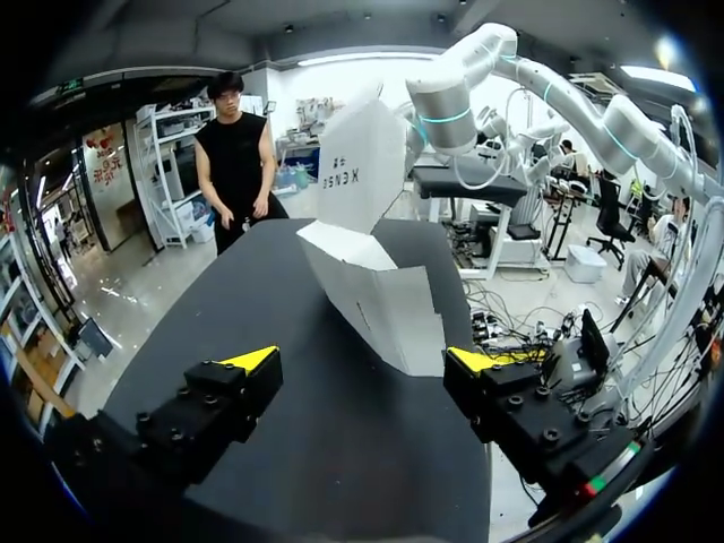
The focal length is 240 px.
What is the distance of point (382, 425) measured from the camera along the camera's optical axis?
0.259 metres

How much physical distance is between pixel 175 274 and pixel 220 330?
89.35 inches

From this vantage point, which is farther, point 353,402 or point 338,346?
point 338,346

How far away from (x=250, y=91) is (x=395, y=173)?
5209mm

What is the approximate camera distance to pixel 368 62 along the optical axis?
3384 mm

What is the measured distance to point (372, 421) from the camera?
0.872ft

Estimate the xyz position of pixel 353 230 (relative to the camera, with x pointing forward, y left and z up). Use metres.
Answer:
(0.248, 0.011, 0.037)

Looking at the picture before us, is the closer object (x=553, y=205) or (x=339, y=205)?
(x=339, y=205)

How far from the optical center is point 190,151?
220.0cm

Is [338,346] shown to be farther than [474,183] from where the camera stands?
No

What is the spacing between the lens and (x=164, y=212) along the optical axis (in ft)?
7.086

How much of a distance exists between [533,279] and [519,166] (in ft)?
3.076

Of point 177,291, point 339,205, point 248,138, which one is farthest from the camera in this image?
point 177,291

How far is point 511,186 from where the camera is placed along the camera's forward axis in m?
1.195

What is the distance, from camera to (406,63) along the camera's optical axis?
10.824ft

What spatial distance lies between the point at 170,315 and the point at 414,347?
0.568 metres

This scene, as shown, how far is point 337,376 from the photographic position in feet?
1.076

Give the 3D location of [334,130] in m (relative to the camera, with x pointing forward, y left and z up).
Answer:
(0.270, 0.038, 0.173)

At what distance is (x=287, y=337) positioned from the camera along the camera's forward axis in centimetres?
39.1

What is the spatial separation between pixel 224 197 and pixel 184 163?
1897mm

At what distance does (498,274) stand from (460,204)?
91.3 cm

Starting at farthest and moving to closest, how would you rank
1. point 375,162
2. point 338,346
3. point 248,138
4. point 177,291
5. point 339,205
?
point 177,291 > point 248,138 > point 338,346 > point 339,205 > point 375,162

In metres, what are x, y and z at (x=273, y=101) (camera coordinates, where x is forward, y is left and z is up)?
(3.234, 1.587, 2.872)
